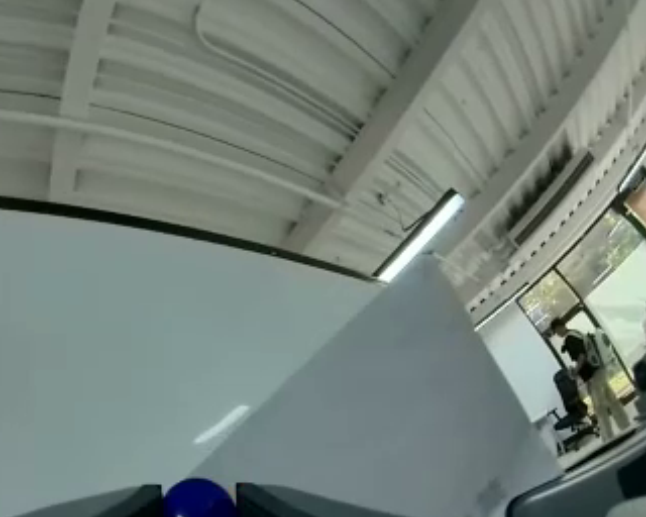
closer: the spot at pixel (229, 505) or the spot at pixel (79, 71):
spot at pixel (229, 505)
the spot at pixel (198, 188) depth estimate (metres):
1.537
the spot at pixel (370, 168) compared to the spot at pixel (164, 261), nearer:
spot at pixel (164, 261)
camera range to the spot at pixel (99, 110) (metres):
1.017
